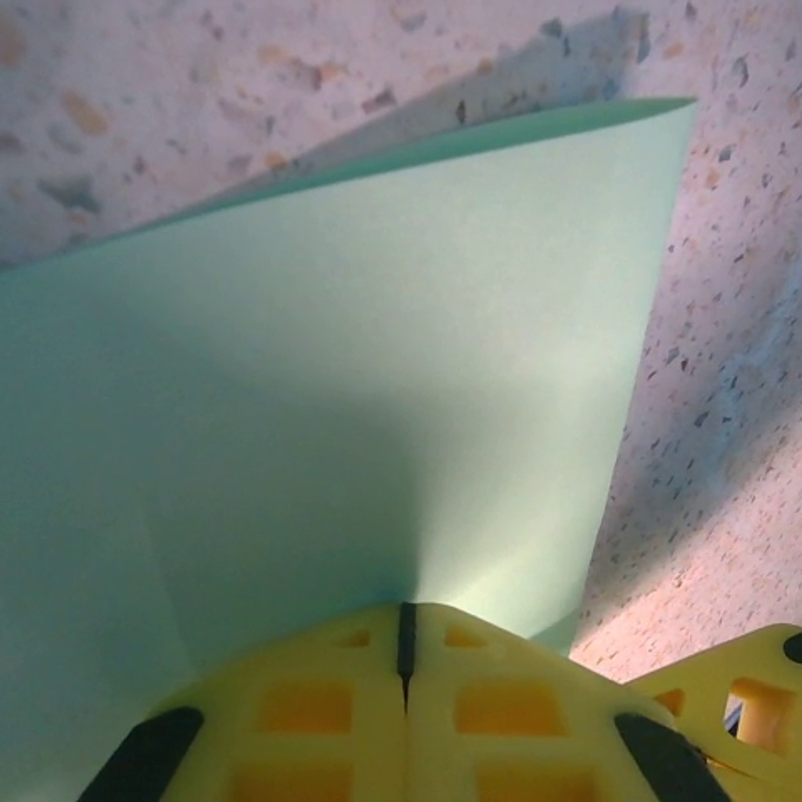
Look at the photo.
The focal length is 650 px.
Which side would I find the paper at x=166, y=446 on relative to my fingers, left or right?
left

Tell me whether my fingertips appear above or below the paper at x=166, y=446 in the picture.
below

